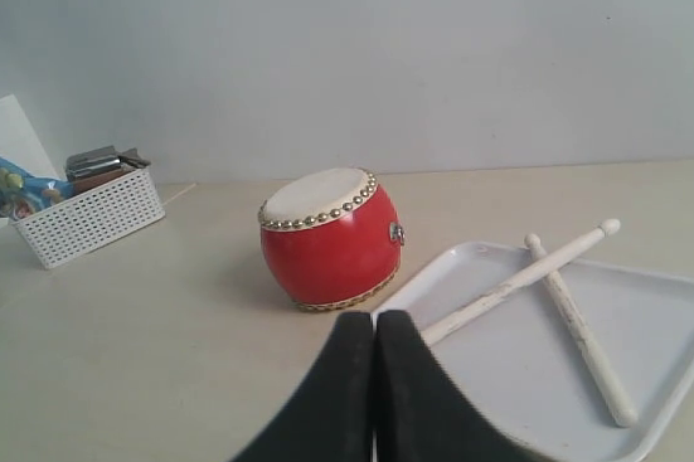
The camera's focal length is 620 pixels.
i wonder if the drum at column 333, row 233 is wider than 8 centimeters Yes.
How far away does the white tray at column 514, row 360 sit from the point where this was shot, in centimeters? Depth: 46.8 centimeters.
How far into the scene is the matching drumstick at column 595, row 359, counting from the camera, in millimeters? It's about 429 millimeters away.
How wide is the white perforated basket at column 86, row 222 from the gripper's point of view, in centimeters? About 9.2 centimeters.
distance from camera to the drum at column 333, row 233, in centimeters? Depth: 57.8 centimeters.
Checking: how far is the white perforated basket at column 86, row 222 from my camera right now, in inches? It's about 39.6 inches away.
